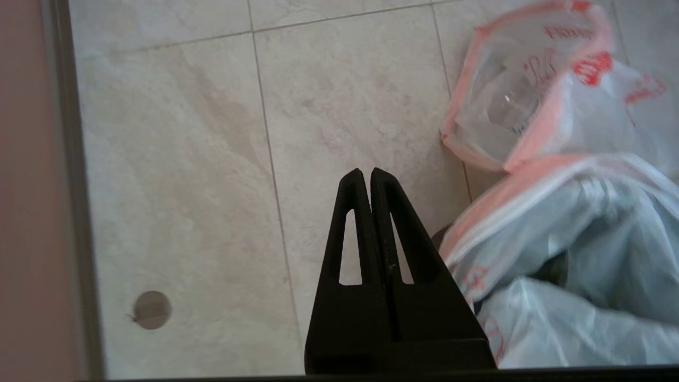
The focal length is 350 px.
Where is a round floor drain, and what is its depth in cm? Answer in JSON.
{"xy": [151, 305], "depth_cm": 55.7}
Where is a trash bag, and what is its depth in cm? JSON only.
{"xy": [548, 100], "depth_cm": 27.6}
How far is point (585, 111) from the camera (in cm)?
28.1
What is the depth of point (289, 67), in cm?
58.7
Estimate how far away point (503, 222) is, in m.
0.259
